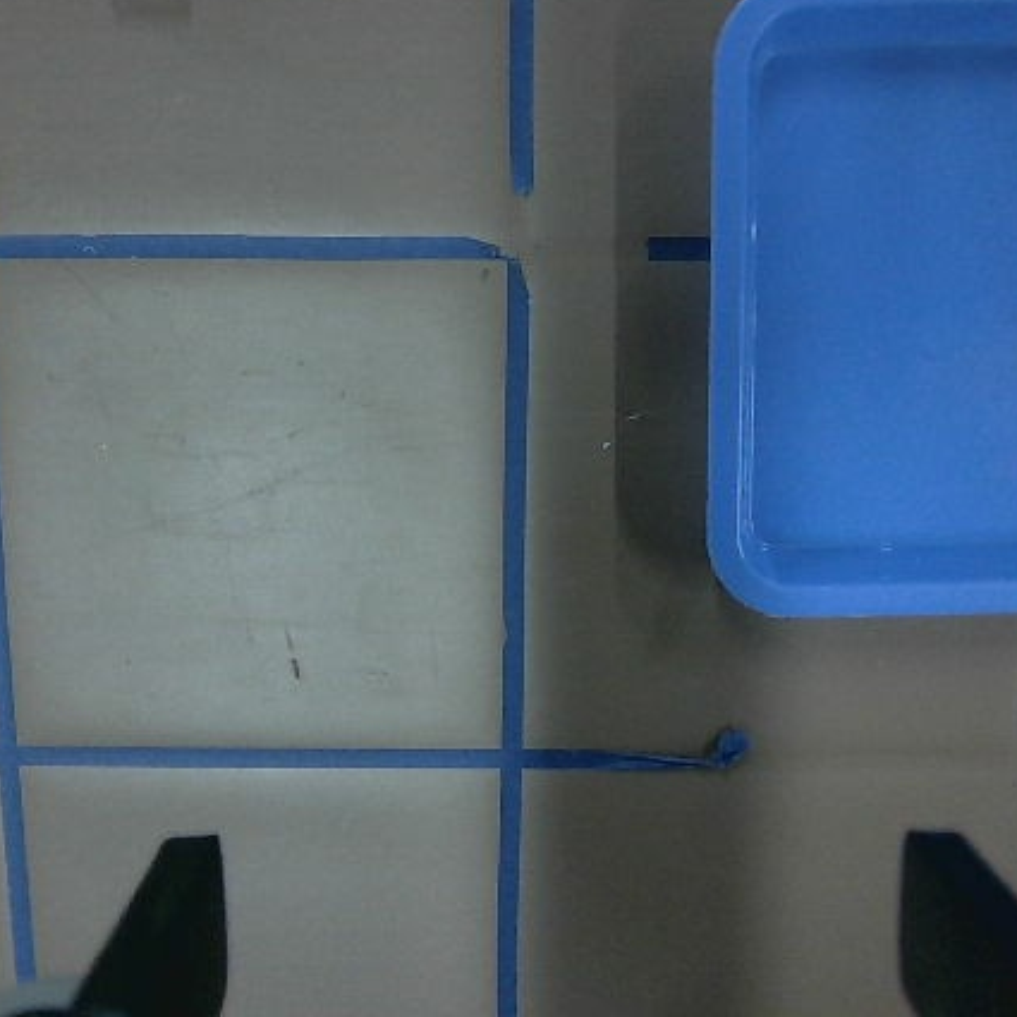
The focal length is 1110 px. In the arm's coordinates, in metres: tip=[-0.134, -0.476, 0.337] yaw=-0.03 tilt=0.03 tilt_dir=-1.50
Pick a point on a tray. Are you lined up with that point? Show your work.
Tray: pixel (979, 297)
Where the gripper would land: (513, 466)
Gap right in the picture: about 0.207 m
Gap up in the picture: about 0.071 m
Picture right, in the arm's axes = (cos(yaw), sin(yaw)) = (cos(-0.03), sin(-0.03)) = (1.000, -0.030)
Picture up, in the arm's axes = (-sin(yaw), cos(yaw)) = (0.030, 1.000)
Move = gap right * picture right + gap up * picture up = 0.207 * (1.000, -0.030) + 0.071 * (0.030, 1.000) = (0.209, 0.065) m
New position = tip + move = (-0.134, -0.476) + (0.209, 0.065) = (0.075, -0.411) m
Length of the move = sqrt(0.209^2 + 0.065^2) = 0.219 m
Lined up (within 0.02 m)? 0.219 >= 0.02, so no
